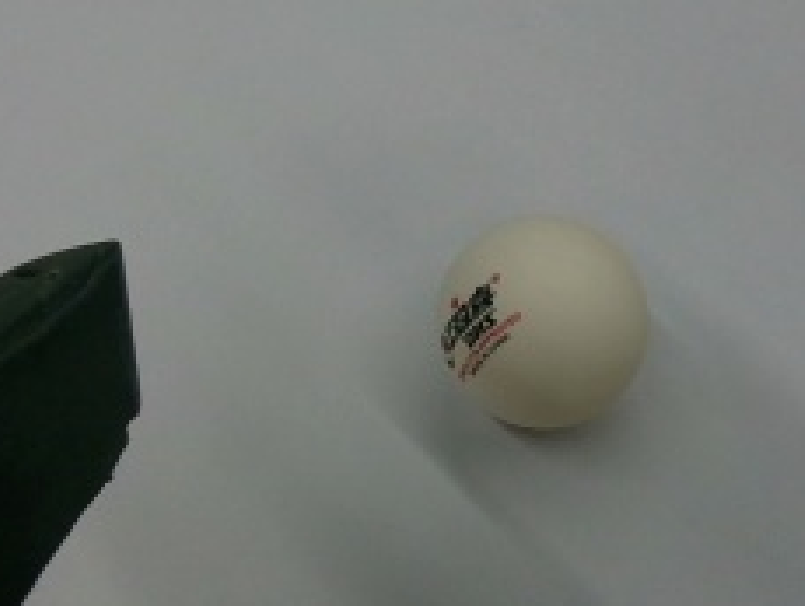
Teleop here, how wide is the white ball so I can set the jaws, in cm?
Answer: 3.6 cm
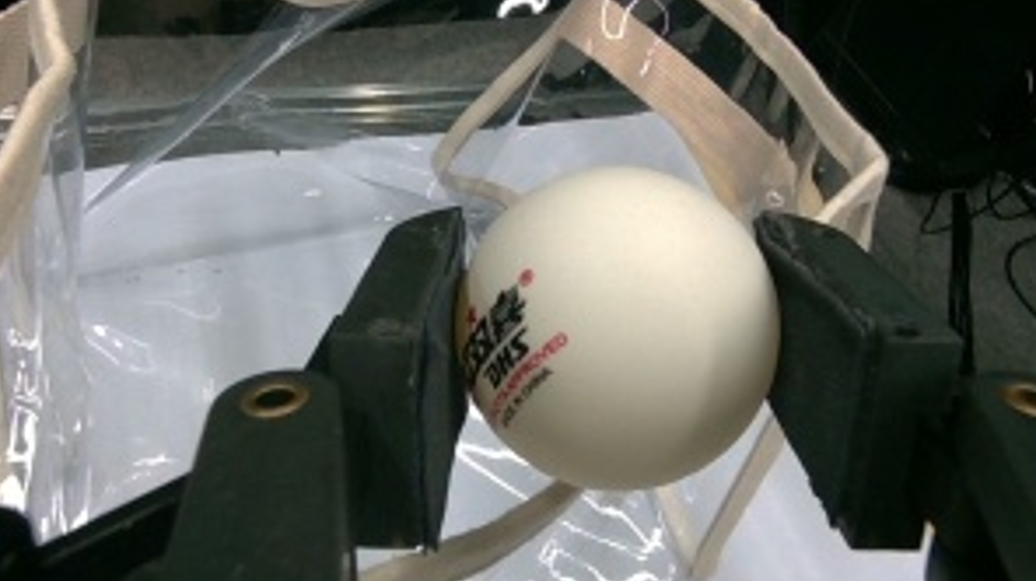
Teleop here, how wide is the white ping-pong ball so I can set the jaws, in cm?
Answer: 3.7 cm
